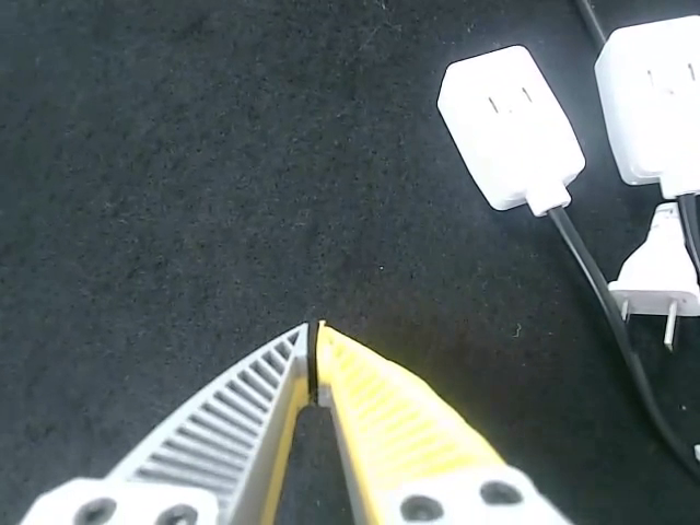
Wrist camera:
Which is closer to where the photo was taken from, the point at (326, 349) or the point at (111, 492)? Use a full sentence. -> In the comparison between the point at (326, 349) and the point at (111, 492), the closer to the camera is the point at (111, 492).
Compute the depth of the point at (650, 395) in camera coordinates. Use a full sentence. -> The camera sees the point at (650, 395) at a depth of 0.152 metres.
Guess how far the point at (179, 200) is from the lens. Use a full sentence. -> The distance from the camera to the point at (179, 200) is 0.172 metres.
